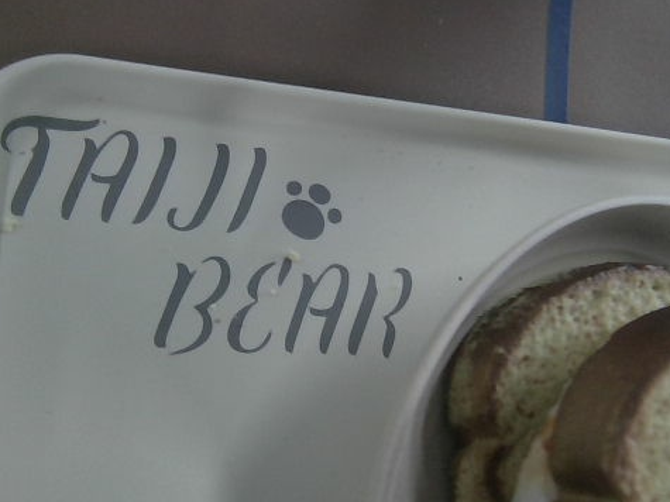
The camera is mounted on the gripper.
> Less than 200 millimetres between the lens and the point at (526,356)?
A: Yes
B: No
A
> Depth estimate for the point at (349,155), please.
A: 65 millimetres
B: 122 millimetres
C: 423 millimetres
D: 227 millimetres
D
> the point at (347,16) further from lens than the point at (58,333)
A: No
B: Yes
B
